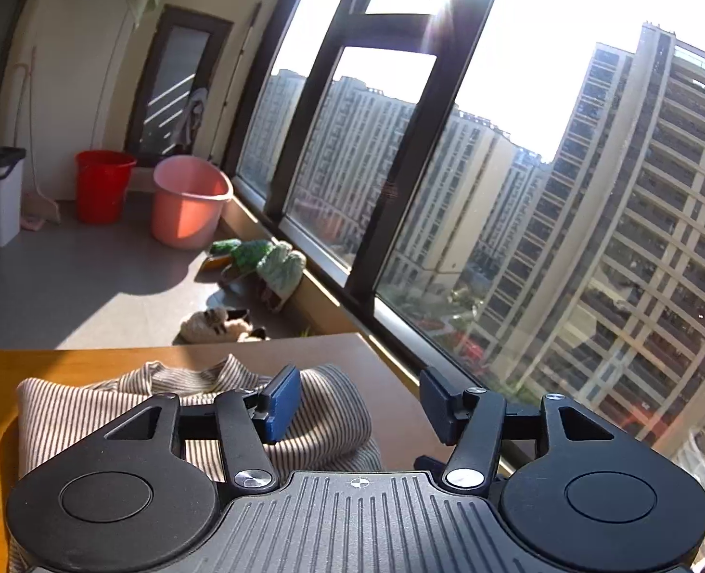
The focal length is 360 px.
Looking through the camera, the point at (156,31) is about 1.36 m away.
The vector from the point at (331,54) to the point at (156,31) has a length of 1.04 m.
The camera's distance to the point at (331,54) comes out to 1.37 m.
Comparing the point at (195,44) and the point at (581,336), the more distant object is the point at (195,44).
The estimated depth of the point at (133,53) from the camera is 1.35 m.
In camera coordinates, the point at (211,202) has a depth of 1.53 m.
